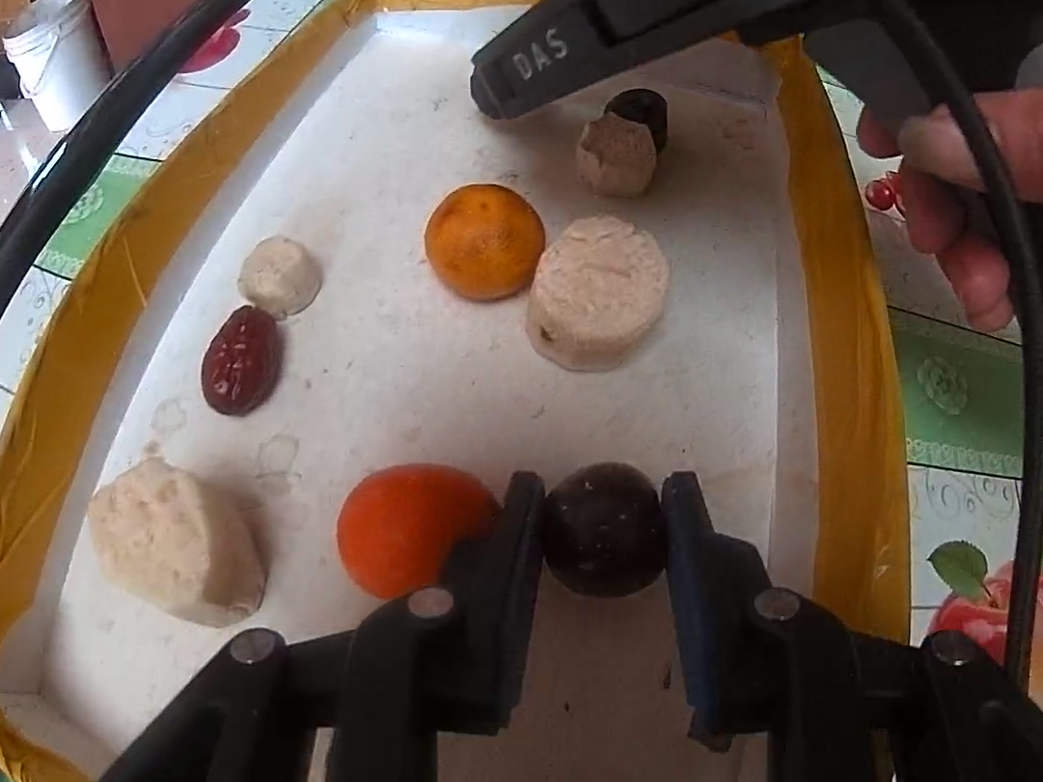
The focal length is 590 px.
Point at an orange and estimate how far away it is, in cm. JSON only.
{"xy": [482, 232], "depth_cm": 14.7}
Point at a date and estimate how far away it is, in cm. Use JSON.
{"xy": [241, 366], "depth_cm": 12.8}
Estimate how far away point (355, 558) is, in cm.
10.7
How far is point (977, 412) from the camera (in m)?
0.177
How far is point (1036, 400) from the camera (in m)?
0.071
